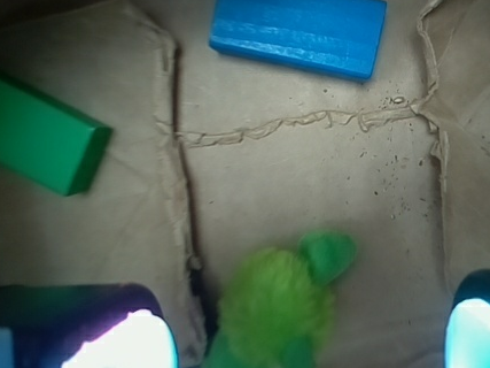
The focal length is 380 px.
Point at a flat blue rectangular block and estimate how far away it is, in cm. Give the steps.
Pixel: (298, 21)
Edge pixels: (215, 7), (380, 42)
Size in the image = √((380 − 215)² + (42 − 7)²) = 169 px
True size ≈ 6.2 cm
Distance from the camera = focal length × true size ÷ size in the image = 380 × 6.2 ÷ 169 = 13.9 cm
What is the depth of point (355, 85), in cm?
15.6
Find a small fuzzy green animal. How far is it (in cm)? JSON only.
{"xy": [275, 324], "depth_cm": 12.6}
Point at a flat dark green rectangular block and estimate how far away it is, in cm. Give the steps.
Pixel: (23, 129)
Edge pixels: (3, 165), (40, 92)
Size in the image = √((40 − 3)² + (165 − 92)²) = 82 px
True size ≈ 3.2 cm
Distance from the camera = focal length × true size ÷ size in the image = 380 × 3.2 ÷ 82 = 14.8 cm
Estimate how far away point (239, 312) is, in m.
0.129
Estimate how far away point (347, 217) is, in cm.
15.9
